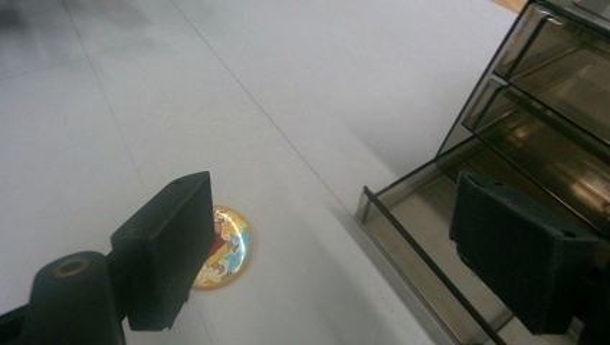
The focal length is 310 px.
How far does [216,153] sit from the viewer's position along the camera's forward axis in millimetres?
201

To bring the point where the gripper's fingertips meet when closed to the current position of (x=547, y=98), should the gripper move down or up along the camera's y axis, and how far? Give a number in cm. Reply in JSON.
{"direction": "up", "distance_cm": 3.7}

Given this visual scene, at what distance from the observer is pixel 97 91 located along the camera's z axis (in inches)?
9.09

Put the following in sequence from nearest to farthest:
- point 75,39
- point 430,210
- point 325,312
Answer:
point 325,312
point 430,210
point 75,39

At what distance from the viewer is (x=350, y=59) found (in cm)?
26.9

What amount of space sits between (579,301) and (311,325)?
4.11 inches

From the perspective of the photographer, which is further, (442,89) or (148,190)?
(442,89)

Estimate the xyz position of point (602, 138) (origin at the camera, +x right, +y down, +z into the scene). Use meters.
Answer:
(0.113, -0.013, 0.119)

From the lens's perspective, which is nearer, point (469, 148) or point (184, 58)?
point (469, 148)

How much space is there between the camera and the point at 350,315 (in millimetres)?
145

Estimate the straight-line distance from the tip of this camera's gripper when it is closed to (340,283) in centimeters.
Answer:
6.4

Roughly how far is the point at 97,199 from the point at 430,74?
0.849 feet

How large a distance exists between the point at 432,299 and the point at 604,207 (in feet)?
0.263

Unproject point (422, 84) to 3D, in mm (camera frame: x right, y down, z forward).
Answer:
(95, -71, 252)

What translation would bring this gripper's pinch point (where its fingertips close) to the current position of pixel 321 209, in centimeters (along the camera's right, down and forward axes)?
(0.1, 1.5, 6.6)

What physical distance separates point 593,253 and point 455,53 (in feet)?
0.867

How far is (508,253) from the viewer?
7.4 centimetres

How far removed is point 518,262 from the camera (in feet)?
0.232

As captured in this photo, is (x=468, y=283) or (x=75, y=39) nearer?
(x=468, y=283)

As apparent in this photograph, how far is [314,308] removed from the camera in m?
0.146

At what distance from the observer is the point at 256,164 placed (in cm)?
19.6

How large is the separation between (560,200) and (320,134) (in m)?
0.134

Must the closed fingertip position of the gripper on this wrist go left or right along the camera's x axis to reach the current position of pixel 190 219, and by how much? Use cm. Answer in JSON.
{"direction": "left", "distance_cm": 3.7}

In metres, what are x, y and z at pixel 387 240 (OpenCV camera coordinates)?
(0.043, 0.036, 0.162)

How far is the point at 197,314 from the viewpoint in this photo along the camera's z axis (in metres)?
0.143

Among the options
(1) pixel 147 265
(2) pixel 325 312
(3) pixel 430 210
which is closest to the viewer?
(1) pixel 147 265
